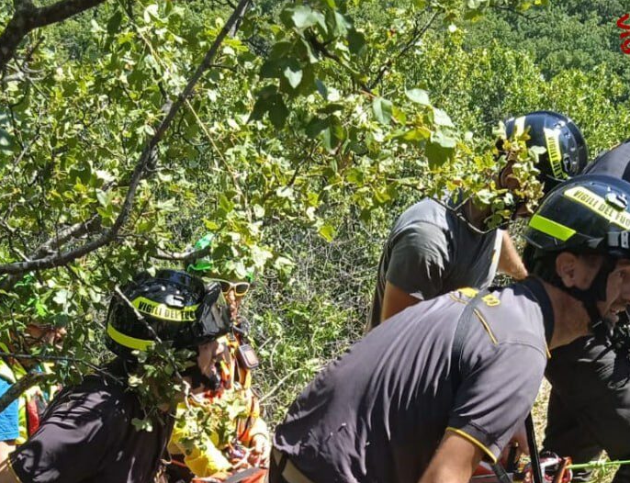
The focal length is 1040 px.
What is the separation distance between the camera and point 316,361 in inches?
209

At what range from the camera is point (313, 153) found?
3.34m

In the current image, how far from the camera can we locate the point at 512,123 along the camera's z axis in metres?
4.31

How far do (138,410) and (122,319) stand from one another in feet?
0.98

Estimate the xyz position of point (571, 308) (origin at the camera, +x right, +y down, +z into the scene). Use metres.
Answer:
(0.76, 0.20, 3.11)

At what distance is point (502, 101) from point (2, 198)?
20.2 meters

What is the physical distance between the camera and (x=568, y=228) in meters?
3.17

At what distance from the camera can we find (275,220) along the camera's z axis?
330cm

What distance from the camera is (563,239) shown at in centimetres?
314

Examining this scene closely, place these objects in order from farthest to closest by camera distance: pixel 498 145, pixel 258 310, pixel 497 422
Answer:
pixel 258 310 > pixel 498 145 > pixel 497 422

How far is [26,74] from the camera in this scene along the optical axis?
3.09 m

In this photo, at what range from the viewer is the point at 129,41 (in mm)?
3309

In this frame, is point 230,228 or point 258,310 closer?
point 230,228

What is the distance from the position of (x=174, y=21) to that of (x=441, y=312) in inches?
56.9

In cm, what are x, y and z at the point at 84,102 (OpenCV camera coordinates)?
(-89, -54, 401)

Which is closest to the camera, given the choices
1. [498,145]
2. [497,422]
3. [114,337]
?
[497,422]

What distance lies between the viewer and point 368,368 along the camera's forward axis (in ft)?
9.88

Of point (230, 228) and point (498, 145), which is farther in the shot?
point (498, 145)

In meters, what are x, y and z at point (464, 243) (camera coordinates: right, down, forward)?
(0.61, 0.01, 4.25)

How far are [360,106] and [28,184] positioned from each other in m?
1.35

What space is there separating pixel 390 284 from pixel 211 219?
127 centimetres

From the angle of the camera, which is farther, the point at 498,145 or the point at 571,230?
the point at 498,145

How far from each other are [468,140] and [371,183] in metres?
0.52
